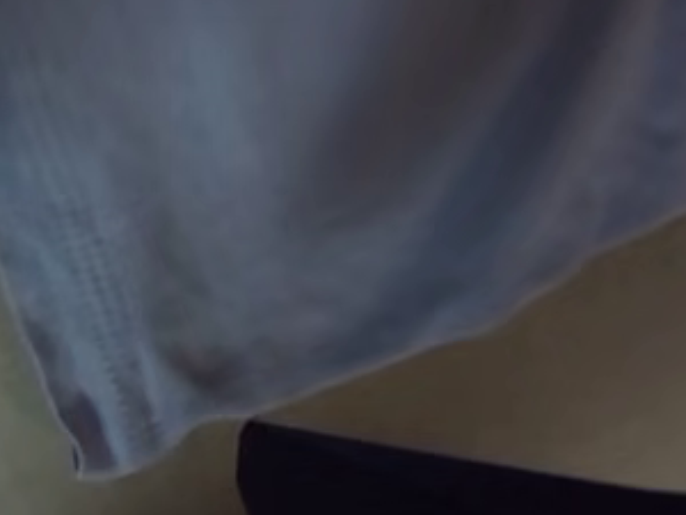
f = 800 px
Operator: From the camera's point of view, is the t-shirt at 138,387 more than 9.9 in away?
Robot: No
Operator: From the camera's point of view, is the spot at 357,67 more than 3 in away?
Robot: Yes
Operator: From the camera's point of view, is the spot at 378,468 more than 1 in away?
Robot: Yes
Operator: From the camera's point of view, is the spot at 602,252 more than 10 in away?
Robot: No
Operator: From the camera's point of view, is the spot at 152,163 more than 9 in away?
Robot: No
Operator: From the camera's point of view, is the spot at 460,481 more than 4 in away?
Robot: No
